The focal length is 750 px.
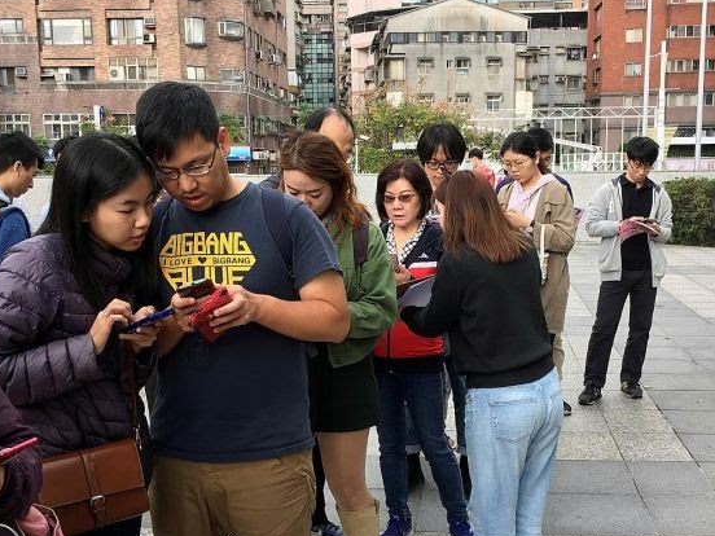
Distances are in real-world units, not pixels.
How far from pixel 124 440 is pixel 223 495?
318 millimetres

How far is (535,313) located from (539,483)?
0.66 meters

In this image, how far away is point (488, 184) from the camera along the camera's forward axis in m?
2.87

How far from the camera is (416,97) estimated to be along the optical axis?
38.3 meters

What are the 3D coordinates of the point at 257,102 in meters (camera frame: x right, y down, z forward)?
(-6.21, -10.25, 46.87)

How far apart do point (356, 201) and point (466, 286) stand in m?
0.54

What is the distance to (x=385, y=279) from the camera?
2.81 metres

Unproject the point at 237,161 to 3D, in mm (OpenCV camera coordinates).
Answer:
(-6454, -5777, 40891)

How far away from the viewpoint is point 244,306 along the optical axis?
6.31 feet

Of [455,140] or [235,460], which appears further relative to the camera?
[455,140]

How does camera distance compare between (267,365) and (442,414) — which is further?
(442,414)

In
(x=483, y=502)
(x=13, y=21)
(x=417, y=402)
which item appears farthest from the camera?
(x=13, y=21)

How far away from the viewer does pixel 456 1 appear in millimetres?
52312

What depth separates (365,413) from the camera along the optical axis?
112 inches

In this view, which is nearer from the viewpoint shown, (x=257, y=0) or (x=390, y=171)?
(x=390, y=171)

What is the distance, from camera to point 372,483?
4350mm

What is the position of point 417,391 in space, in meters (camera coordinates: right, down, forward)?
(0.27, 0.56, 3.41)

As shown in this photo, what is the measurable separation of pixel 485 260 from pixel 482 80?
52966mm

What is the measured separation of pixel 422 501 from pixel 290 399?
7.05ft

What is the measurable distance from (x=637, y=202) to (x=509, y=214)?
273cm

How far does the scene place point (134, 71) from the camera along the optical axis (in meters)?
41.7

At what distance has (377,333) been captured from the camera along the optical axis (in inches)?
109

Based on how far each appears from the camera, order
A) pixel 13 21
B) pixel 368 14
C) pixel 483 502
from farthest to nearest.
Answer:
pixel 368 14
pixel 13 21
pixel 483 502
